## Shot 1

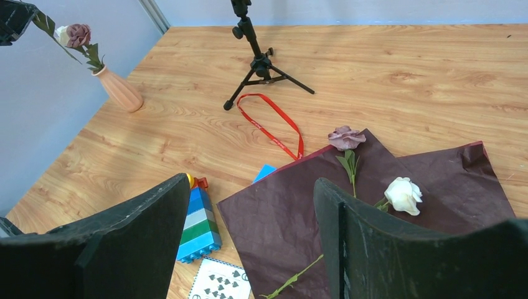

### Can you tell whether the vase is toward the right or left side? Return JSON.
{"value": "left"}

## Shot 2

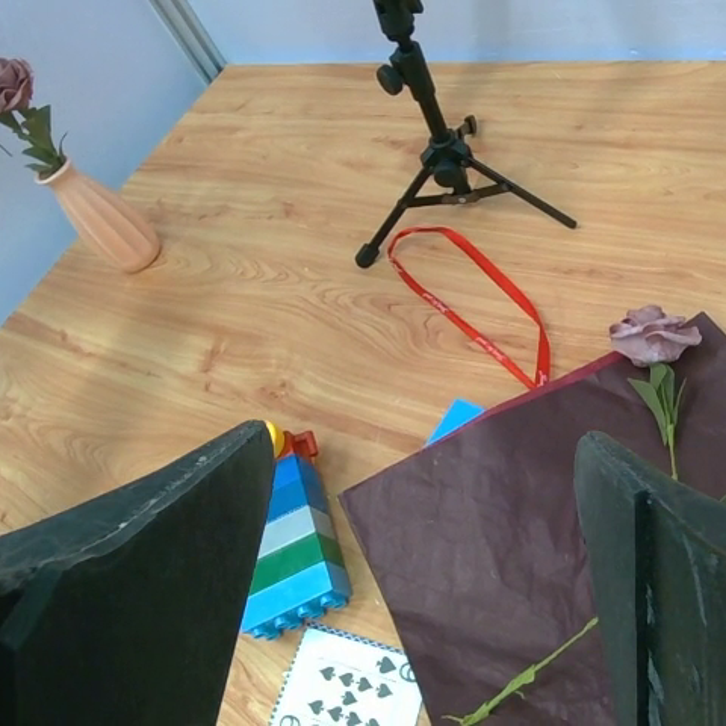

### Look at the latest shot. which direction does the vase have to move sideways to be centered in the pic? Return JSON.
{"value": "right"}

